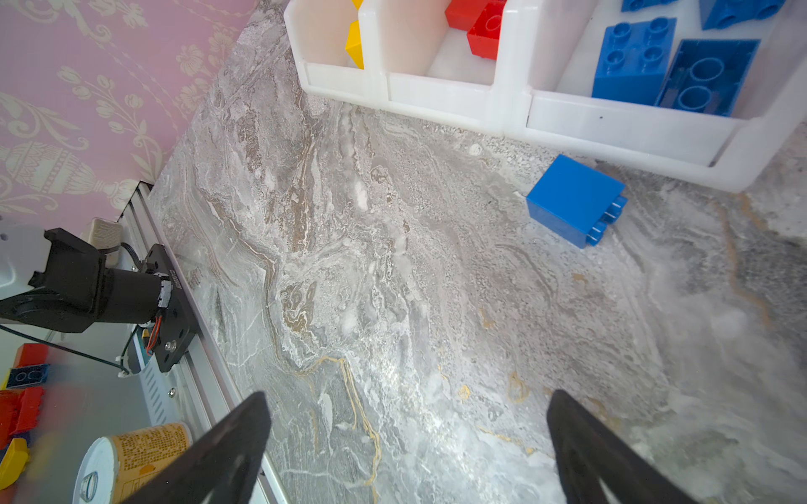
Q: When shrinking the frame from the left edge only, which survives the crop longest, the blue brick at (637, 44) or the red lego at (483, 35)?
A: the blue brick
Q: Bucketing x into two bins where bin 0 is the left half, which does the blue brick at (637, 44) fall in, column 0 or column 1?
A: column 1
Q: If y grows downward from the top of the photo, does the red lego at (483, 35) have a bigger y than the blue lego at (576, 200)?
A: no
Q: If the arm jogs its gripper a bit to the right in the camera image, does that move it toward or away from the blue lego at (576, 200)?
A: toward
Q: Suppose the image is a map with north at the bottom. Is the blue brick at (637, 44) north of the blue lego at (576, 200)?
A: no
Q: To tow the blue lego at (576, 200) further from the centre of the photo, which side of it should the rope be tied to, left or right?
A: right
